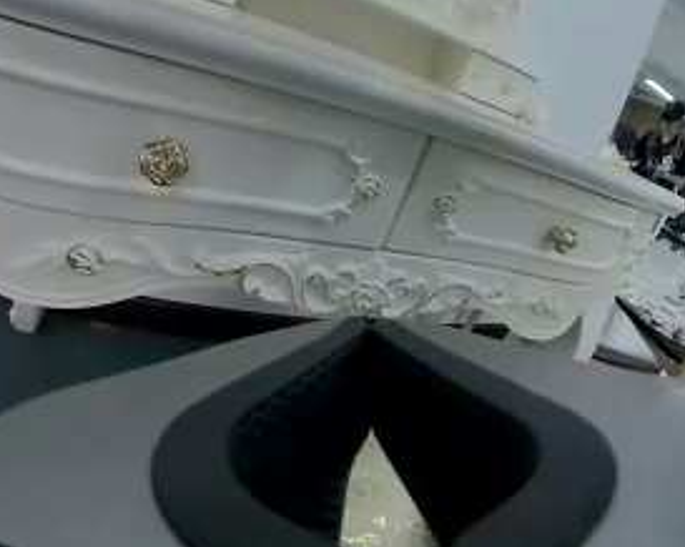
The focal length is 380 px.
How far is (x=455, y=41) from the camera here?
496 mm

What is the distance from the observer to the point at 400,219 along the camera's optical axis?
1.138ft

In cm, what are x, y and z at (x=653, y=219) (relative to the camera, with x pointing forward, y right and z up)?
(47.2, 46.1, 4.8)

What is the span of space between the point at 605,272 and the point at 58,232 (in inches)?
23.60

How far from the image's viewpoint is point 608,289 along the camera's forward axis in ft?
1.810

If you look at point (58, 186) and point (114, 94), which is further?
point (58, 186)

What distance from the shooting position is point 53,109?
7.41 inches

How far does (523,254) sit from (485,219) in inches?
3.14

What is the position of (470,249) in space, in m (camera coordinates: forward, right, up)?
(0.392, 0.133, 0.021)

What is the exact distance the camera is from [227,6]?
0.397 metres

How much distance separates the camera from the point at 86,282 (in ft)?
0.916

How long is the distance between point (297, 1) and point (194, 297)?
68.4 centimetres

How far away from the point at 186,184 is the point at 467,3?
0.628 m

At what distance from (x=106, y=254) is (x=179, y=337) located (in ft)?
2.369

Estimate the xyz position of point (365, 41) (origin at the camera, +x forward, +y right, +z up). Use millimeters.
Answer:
(498, 32, 346)

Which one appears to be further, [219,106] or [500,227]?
[500,227]

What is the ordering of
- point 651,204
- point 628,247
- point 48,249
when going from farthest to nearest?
point 628,247, point 651,204, point 48,249

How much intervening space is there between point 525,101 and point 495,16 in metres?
0.189

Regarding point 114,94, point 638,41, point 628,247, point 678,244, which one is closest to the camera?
point 114,94

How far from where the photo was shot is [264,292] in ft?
1.136

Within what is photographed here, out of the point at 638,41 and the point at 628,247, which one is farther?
the point at 638,41

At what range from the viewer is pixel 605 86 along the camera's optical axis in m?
0.800

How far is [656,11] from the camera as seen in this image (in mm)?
703
